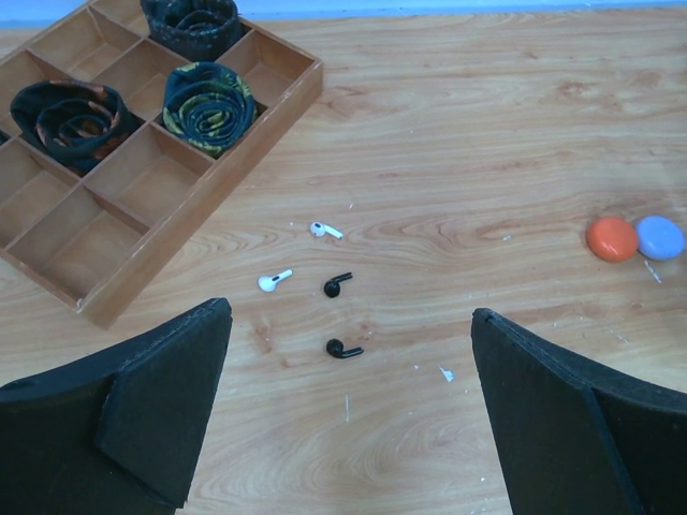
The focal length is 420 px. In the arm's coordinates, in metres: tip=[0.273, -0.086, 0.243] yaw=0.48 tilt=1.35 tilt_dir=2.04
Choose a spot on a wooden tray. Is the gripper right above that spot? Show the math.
Wooden tray: pixel (93, 236)
Where the gripper would land: (330, 408)
Offset right in the image ≈ -0.234 m
Offset up in the image ≈ 0.144 m
Image right, in the arm's axes = (cos(yaw), sin(yaw)) = (cos(0.48), sin(0.48)) = (0.887, 0.462)
Image up, in the arm's axes = (-sin(yaw), cos(yaw)) = (-0.462, 0.887)
Move = offset right × image right + offset up × image up = -0.234 × (0.887, 0.462) + 0.144 × (-0.462, 0.887) = (-0.274, 0.020) m
Target = tip + move = (0.273, -0.086) + (-0.274, 0.020) = (-0.001, -0.066) m
Distance to move = √((-0.274)² + 0.020²) = 0.275 m
Lined up (within 0.02 m)? 0.275 ≥ 0.02, so no
